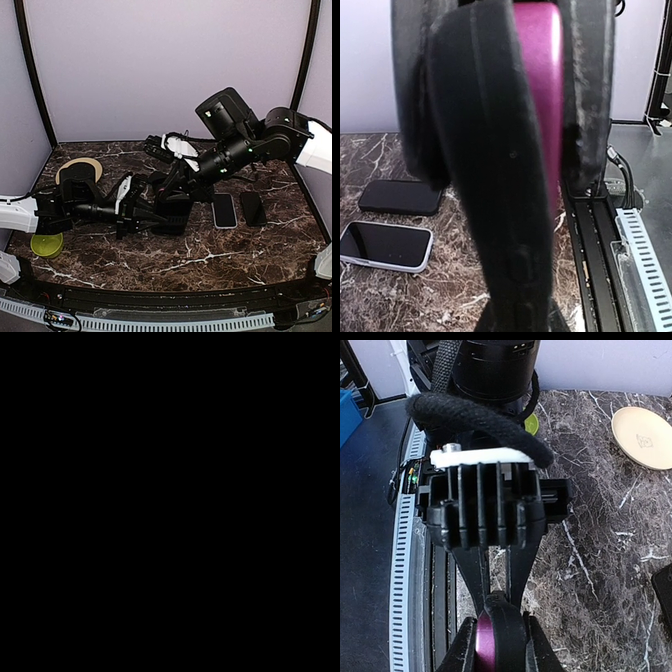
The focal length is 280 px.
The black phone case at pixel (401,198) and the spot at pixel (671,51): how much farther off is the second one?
0.113m

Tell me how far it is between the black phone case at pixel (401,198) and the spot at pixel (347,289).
0.187m

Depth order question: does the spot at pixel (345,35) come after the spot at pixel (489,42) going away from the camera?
yes

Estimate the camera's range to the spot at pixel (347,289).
0.324m

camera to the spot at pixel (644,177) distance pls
0.524m

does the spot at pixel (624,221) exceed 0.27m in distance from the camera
yes

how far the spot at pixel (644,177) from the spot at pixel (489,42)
0.567m

